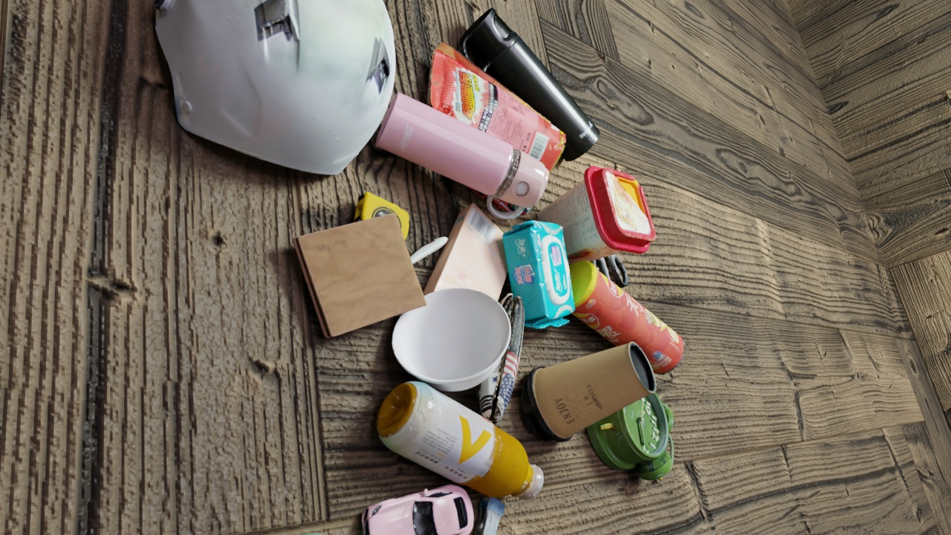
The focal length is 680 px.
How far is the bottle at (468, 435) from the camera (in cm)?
66.8
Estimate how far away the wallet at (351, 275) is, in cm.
66.0
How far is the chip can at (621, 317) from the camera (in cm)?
94.4
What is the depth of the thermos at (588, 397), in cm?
78.5
